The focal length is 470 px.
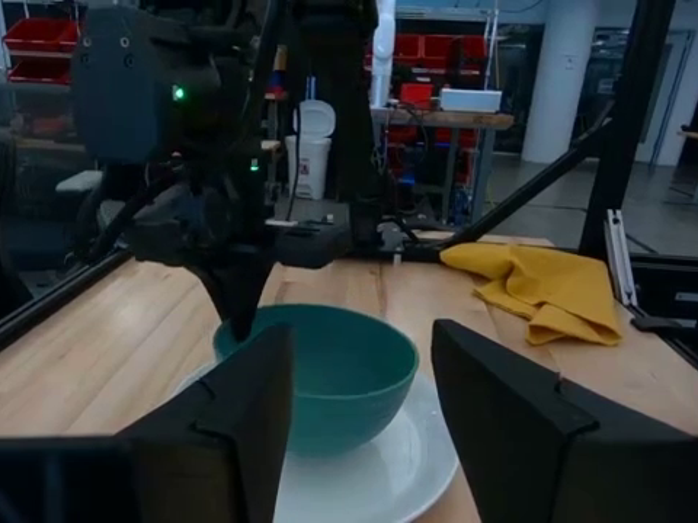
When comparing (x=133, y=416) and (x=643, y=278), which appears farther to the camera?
(x=643, y=278)

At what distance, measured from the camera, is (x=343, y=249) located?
32.5 centimetres

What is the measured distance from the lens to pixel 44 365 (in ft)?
1.428

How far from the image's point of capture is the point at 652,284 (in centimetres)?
80.0

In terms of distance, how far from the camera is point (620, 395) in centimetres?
47.2

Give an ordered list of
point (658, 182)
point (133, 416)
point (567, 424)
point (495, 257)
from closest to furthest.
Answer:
point (567, 424), point (133, 416), point (495, 257), point (658, 182)

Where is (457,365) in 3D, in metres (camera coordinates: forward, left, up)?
(0.093, -0.021, -0.020)

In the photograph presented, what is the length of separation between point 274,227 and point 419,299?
14.58 inches

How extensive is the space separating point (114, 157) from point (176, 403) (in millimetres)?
226

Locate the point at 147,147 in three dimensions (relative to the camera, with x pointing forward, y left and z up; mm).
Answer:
(244, 107, 60)

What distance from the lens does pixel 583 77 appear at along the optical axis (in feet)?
16.035

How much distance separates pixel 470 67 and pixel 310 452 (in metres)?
3.942

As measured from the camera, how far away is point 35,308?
514 millimetres

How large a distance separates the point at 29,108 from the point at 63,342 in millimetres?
2079

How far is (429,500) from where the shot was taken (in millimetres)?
294

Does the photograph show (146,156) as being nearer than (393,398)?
Yes

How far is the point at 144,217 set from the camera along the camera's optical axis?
28.3cm
